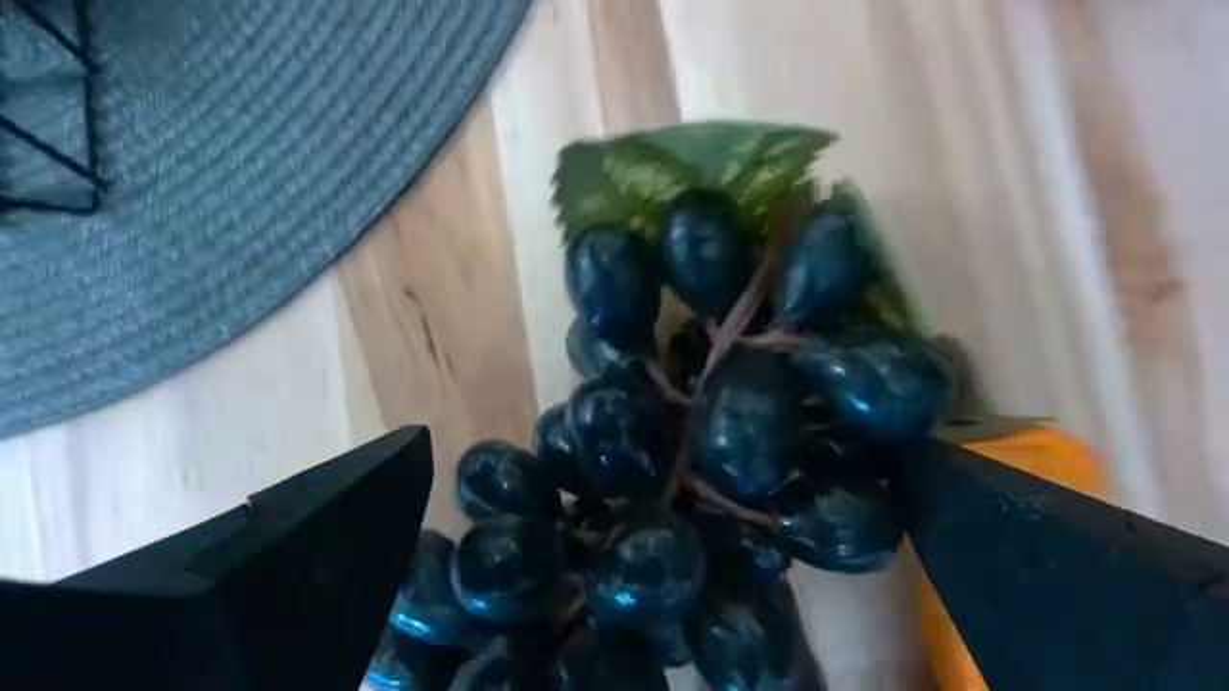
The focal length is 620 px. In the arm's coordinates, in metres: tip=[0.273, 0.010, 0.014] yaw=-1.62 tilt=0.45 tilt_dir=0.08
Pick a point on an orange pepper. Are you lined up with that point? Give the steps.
Orange pepper: pixel (1051, 457)
Where the gripper would land: (676, 459)
Offset right in the image ≈ 0.064 m
Offset up in the image ≈ 0.000 m
Image right, in the arm's axes = (cos(yaw), sin(yaw)) = (cos(-1.62), sin(-1.62)) = (-0.049, -0.999)
Image up, in the arm's axes = (-sin(yaw), cos(yaw)) = (0.999, -0.049)
Move = offset right * image right + offset up * image up = 0.064 * (-0.049, -0.999) + 0.000 * (0.999, -0.049) = (-0.003, -0.064) m
Target = tip + move = (0.273, 0.010) + (-0.003, -0.064) = (0.270, -0.054) m
Length of the move = sqrt((-0.003)^2 + (-0.064)^2) = 0.064 m
Lined up (within 0.02 m)? 0.064 >= 0.02, so no
